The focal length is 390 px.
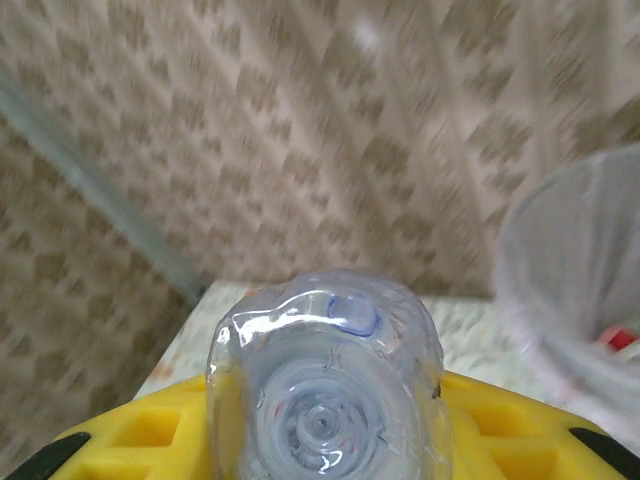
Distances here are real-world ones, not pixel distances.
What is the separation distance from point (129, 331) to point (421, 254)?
0.688 meters

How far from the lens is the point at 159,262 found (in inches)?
37.68

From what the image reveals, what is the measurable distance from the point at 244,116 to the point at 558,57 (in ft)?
1.292

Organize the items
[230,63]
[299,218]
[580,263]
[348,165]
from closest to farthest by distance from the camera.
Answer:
[580,263]
[230,63]
[348,165]
[299,218]

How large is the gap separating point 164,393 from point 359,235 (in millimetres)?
600

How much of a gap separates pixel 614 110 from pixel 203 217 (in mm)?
688

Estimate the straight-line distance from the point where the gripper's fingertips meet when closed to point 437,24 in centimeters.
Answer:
40.2

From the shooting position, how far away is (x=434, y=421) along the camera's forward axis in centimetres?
6.8

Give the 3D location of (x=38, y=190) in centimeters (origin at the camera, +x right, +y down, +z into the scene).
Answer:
(-55.4, -9.6, 75.1)

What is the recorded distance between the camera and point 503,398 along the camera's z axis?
0.073m

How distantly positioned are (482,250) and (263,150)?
0.368m

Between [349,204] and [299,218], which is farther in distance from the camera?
[299,218]

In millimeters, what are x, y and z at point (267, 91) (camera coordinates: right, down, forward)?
(-74, -198, 521)

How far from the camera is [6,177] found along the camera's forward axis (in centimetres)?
70.9

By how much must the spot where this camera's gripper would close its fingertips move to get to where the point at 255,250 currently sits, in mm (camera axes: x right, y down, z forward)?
(-144, -13, 736)

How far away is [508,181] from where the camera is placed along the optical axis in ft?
1.599

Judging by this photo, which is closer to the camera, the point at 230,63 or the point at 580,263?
the point at 580,263

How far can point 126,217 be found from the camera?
87.9 cm

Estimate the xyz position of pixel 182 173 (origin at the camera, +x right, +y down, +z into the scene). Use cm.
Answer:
(-26.1, -12.3, 72.4)

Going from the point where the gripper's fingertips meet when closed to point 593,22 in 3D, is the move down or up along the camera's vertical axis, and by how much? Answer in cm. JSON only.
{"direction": "up", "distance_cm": 22.7}

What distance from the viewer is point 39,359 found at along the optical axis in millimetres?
746

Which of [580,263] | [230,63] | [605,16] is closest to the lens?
[605,16]

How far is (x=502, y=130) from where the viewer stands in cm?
44.3

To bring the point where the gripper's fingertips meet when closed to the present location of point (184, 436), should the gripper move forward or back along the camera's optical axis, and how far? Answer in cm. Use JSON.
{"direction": "back", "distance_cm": 3.1}

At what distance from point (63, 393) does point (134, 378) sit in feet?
0.502

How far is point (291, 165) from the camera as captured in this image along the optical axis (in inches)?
23.87
